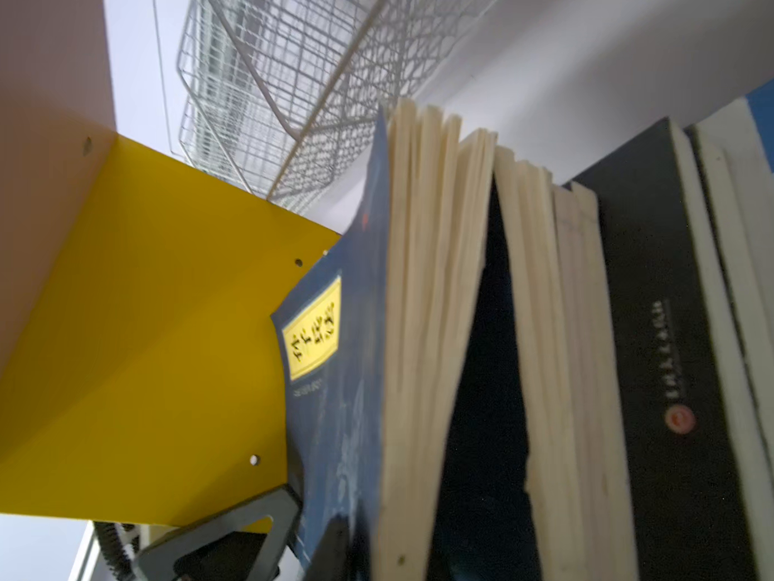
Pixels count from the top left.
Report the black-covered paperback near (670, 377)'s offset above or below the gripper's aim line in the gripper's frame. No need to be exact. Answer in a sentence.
In the tool frame, the up-or-down offset from the tool line to the black-covered paperback near (670, 377) is 0.03 m up.

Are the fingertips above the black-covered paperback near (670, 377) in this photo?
Nope.

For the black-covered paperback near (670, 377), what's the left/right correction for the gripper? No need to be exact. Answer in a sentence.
The left-right offset of the black-covered paperback near (670, 377) with respect to the end effector is 0.08 m right.

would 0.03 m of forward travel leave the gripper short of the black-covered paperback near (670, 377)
nope

